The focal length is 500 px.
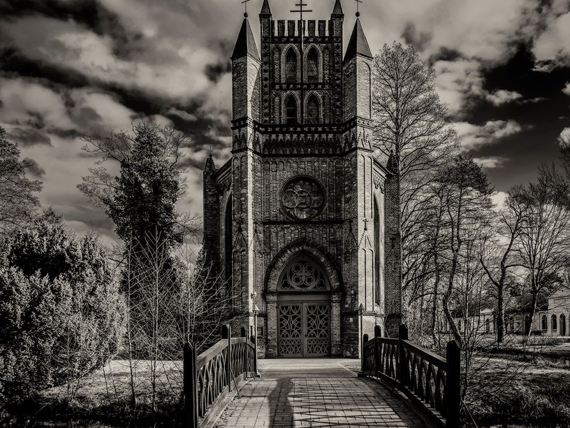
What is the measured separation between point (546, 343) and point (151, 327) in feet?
77.4

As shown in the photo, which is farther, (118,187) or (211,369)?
(118,187)

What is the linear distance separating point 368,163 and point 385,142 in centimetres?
748

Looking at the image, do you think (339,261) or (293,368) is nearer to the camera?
(293,368)

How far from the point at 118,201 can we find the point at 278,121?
1000 cm

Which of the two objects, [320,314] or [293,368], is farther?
[320,314]

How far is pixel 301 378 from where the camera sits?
1218 cm

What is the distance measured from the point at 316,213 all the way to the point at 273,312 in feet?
14.3

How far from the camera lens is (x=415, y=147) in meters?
26.7

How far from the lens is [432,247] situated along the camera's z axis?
25927 millimetres

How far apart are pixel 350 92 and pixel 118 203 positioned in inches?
520

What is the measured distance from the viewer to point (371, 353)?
1272 centimetres

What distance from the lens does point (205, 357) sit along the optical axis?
24.3ft

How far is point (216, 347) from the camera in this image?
27.7ft

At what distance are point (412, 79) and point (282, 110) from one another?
9.13 meters

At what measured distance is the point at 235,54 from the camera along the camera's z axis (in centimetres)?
2115

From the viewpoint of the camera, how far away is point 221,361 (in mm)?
8957

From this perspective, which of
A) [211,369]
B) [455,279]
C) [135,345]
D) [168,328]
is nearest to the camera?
[211,369]

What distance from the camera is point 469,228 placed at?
26.0 m

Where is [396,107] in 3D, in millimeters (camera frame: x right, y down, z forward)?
(6076, -5806, 27047)

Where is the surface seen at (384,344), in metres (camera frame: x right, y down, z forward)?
(2.27, 2.96, 11.33)

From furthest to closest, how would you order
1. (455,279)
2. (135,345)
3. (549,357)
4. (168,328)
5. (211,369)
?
(455,279) → (549,357) → (135,345) → (168,328) → (211,369)

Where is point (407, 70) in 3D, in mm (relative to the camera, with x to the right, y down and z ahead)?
(6634, -7727, 26819)
